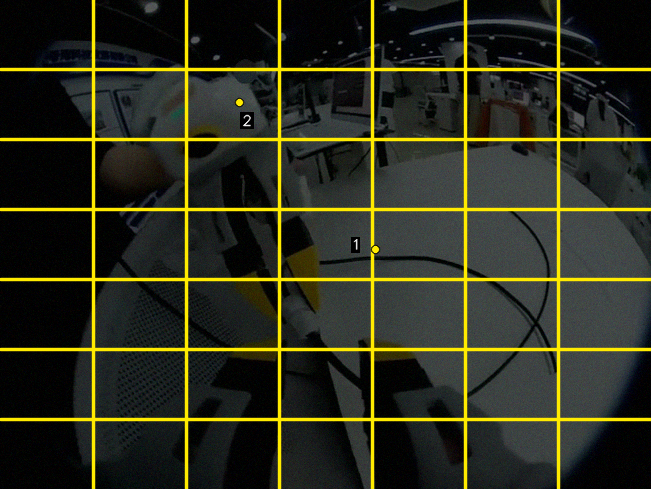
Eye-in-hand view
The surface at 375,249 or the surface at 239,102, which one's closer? Pretty sure it's the surface at 239,102.
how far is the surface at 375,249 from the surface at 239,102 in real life Straight line: 33.1 cm.
